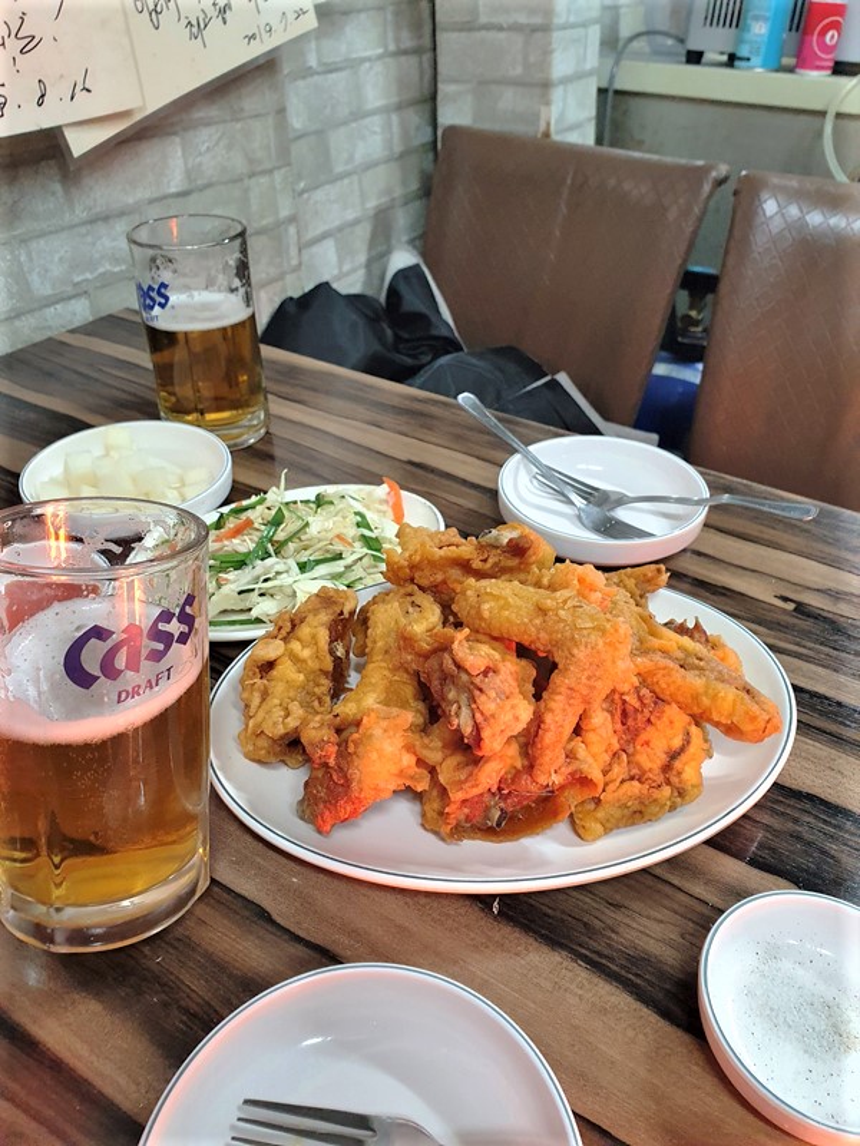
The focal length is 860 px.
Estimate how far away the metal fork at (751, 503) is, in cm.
59.6
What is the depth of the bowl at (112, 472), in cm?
62.6
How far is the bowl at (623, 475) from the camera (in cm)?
60.4
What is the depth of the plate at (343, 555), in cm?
53.8
